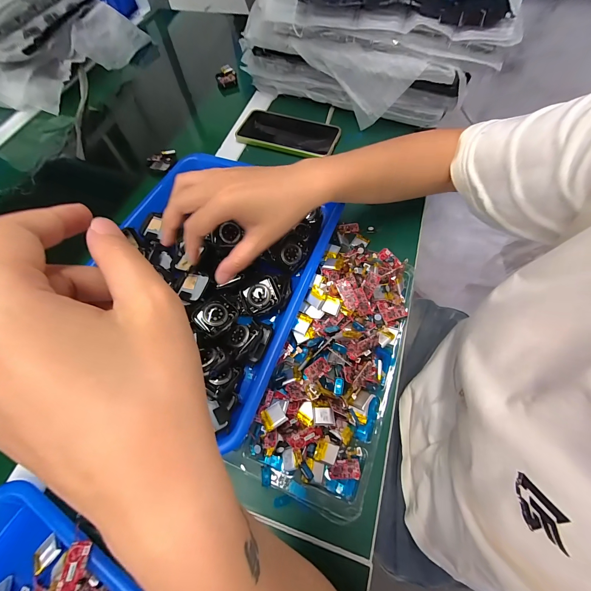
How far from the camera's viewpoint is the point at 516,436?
191mm

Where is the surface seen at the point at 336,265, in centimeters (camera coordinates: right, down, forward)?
(4.4, -3.3, 30.8)

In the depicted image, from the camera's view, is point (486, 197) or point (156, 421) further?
point (486, 197)

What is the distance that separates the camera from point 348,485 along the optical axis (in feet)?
0.80

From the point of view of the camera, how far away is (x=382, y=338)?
11.46 inches

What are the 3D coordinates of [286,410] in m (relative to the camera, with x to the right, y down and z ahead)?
(-0.008, 0.103, 0.253)

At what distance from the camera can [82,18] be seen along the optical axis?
0.57 metres

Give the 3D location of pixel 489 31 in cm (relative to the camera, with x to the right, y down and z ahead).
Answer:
(22.8, -31.0, 33.0)

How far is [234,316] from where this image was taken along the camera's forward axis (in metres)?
0.29

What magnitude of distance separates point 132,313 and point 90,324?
1.4 cm

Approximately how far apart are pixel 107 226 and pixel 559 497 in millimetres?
275

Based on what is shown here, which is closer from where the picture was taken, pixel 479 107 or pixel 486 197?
pixel 486 197

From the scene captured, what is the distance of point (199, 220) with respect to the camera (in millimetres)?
240

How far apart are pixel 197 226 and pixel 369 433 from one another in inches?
9.50

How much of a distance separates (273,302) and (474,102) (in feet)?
4.07

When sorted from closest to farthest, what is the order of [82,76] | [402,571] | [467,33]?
[467,33] < [402,571] < [82,76]

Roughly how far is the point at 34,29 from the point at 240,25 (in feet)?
1.36

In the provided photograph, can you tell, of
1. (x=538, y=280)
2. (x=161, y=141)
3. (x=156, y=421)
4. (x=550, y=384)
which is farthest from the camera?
(x=161, y=141)

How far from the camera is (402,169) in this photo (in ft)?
0.98

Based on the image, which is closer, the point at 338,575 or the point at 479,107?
the point at 338,575

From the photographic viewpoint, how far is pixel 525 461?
0.584 feet

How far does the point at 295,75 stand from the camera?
0.45 m

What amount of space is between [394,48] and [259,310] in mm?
390
